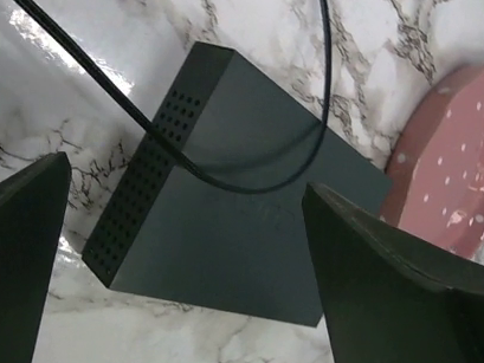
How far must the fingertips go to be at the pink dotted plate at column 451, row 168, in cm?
About 29.1 cm.
